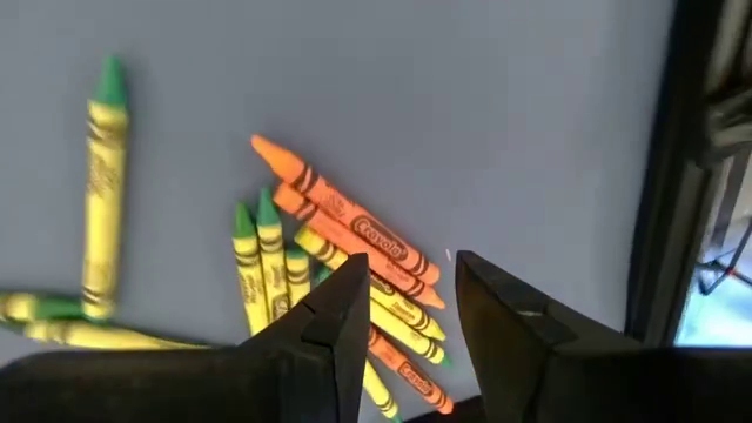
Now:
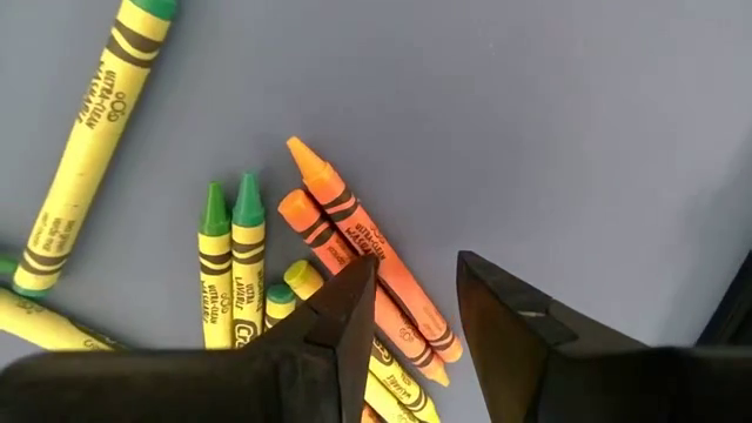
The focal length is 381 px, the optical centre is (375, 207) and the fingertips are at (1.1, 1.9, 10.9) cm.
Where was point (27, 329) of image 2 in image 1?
[109, 344]
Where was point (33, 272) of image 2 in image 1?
[97, 303]
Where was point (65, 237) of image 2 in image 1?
[106, 274]
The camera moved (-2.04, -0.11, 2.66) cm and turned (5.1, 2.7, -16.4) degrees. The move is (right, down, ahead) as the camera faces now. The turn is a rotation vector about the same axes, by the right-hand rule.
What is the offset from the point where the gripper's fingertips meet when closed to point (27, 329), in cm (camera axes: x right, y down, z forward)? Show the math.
Match in image 1: (109, 344)
Lens distortion: small
With the camera's turn undone = (109, 344) rotated by (-5.1, -2.7, 16.4) degrees = (38, 299)
Parallax in y = 299 − 329 = -30 px
Pixels from centre = 299 − 207 = 92 px
Depth = (focal length × move down − pixels from centre × move ahead) ÷ parallax = (381 × (-0.11) − 92 × 2.66) ÷ (-30) = (-41.91 − 244.72) ÷ (-30) = -286.63 ÷ (-30) = 9.6 cm
Right of the camera = (x − centre x) × depth ÷ focal length = (27 − 375) × 9.6 ÷ 381 = -8.8 cm
Down from the camera = (y − centre y) × depth ÷ focal length = (329 − 207) × 9.6 ÷ 381 = 3.1 cm
From the fingertips = (right, down, depth) − fingertips = (-8.8, 3.1, 9.6) − (1.1, 1.9, 10.9) = (-9.9, 1.2, -1.3) cm
Would closing now pinch that exact spot? no
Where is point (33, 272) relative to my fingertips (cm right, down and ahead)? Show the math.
Match in image 1: (97, 303)
Lens distortion: small
With the camera's turn undone = (97, 303) rotated by (-5.1, -2.7, 16.4) degrees = (41, 253)
Parallax in y = 253 − 272 = -19 px
Pixels from centre = 253 − 207 = 46 px
Depth = (focal length × move down − pixels from centre × move ahead) ÷ parallax = (381 × (-0.11) − 46 × 2.66) ÷ (-19) = (-41.91 − 122.36) ÷ (-19) = -164.27 ÷ (-19) = 8.6 cm
Right of the camera = (x − centre x) × depth ÷ focal length = (33 − 375) × 8.6 ÷ 381 = -7.7 cm
Down from the camera = (y − centre y) × depth ÷ focal length = (272 − 207) × 8.6 ÷ 381 = 1.5 cm
From the fingertips = (right, down, depth) − fingertips = (-7.7, 1.5, 8.6) − (1.1, 1.9, 10.9) = (-8.8, -0.4, -2.3) cm
Would closing now pinch that exact spot? no
